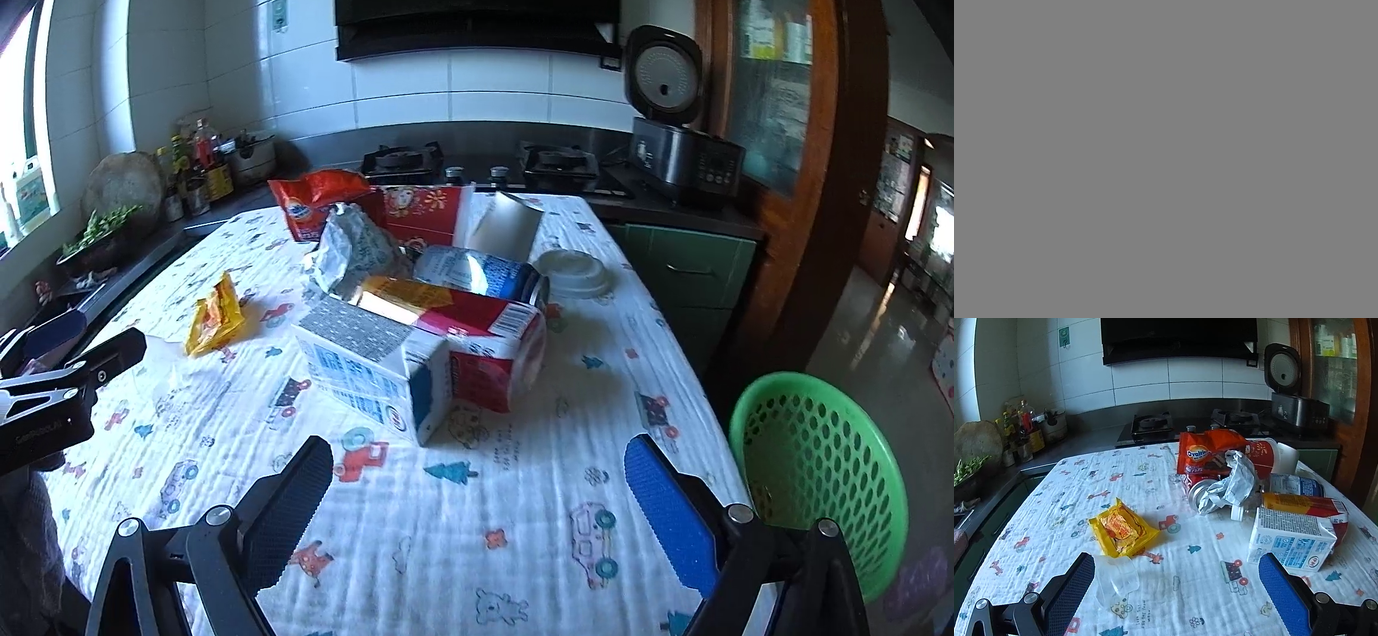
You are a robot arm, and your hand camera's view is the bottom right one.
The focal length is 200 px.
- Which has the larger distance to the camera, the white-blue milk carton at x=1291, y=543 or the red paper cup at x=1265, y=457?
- the red paper cup
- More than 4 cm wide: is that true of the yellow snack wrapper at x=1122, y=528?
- yes
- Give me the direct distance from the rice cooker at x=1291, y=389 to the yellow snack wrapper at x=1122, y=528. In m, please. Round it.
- approx. 1.17 m
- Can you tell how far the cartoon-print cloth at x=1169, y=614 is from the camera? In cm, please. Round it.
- approx. 19 cm
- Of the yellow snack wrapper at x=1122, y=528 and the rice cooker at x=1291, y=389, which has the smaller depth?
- the yellow snack wrapper
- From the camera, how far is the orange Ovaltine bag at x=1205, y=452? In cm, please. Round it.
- approx. 28 cm
